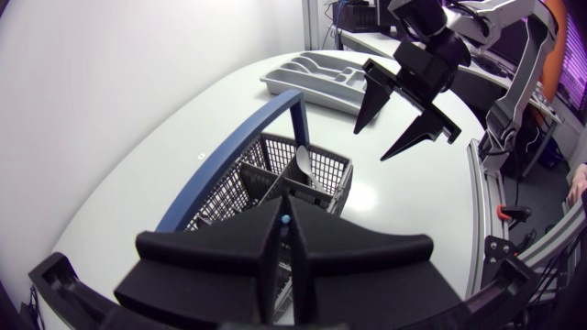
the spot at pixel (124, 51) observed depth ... 42 cm
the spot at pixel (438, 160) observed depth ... 38 cm
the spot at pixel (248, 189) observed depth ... 32 cm
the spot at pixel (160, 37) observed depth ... 50 cm
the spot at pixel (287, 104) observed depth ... 20 cm
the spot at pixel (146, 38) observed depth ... 46 cm
